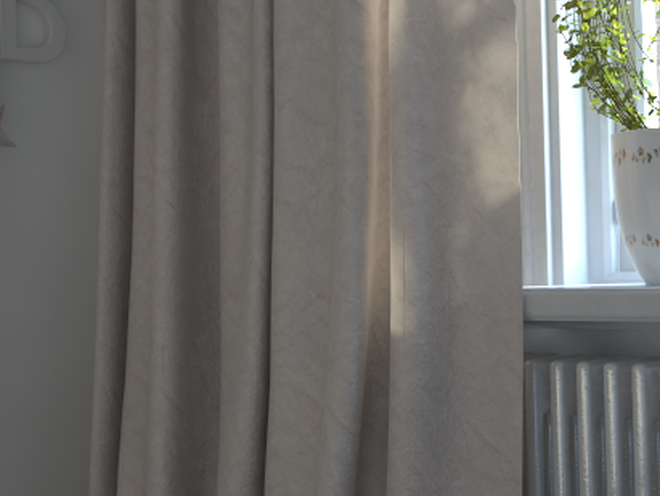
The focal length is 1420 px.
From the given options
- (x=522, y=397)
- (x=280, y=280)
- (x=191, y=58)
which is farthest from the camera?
(x=191, y=58)

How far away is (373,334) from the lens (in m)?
2.07

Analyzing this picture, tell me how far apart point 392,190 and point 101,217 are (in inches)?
24.3

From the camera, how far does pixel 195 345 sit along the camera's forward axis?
2.30 meters

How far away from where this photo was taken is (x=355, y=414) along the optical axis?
2.00 metres

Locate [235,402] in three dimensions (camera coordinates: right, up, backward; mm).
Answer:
(-145, -236, -2173)

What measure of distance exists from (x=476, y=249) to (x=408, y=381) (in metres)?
0.21

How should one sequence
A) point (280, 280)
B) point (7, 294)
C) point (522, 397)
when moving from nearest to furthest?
point (522, 397)
point (280, 280)
point (7, 294)

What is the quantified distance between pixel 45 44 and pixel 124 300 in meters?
0.57

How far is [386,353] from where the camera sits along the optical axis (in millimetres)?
2073

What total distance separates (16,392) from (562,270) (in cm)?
108

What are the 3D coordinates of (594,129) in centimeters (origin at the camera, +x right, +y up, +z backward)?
(40, 18, -216)

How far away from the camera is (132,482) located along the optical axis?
232cm

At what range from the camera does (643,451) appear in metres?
1.86

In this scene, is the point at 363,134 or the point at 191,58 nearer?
the point at 363,134

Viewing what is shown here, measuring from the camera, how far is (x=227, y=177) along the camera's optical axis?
7.33 feet

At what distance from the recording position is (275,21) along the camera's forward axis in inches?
84.6

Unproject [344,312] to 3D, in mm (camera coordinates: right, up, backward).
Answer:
(20, -90, -2002)

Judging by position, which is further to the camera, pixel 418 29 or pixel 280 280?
pixel 280 280

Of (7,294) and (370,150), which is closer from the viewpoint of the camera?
(370,150)

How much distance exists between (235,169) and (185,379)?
346mm

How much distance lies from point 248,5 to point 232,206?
316 millimetres

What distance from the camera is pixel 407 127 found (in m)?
1.97
